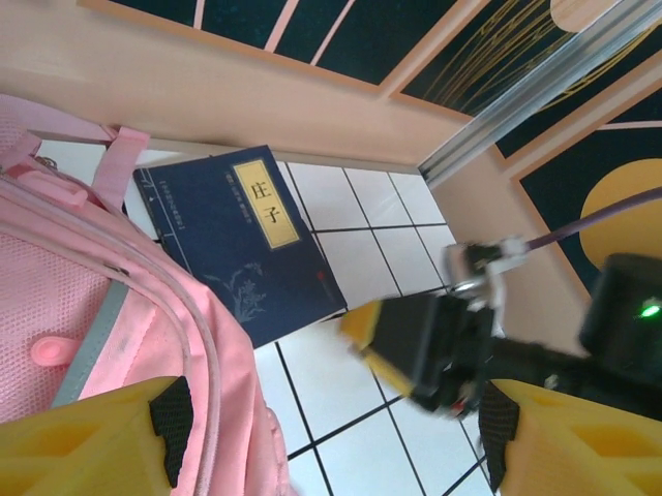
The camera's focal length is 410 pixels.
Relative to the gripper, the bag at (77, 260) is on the left.
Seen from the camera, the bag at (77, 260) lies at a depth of 0.214 meters.
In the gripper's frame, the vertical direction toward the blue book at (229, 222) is down.
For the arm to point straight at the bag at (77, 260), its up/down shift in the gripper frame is 0.028 meters down.
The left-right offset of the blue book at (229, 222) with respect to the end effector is 0.094 meters to the left.
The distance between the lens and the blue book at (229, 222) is 0.373 meters.
